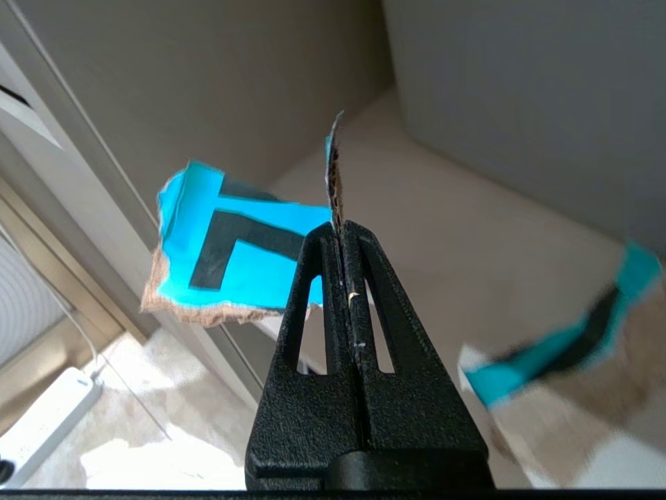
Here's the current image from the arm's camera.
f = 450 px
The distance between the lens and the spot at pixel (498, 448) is 23.1 centimeters.
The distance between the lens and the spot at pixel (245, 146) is 38.8 centimeters.
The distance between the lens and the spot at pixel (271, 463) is 6.8 centimeters.
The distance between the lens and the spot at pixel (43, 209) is 66.1 centimeters.
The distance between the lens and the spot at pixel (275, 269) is 18.1 centimeters.
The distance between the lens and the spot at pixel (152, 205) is 34.0 centimeters.
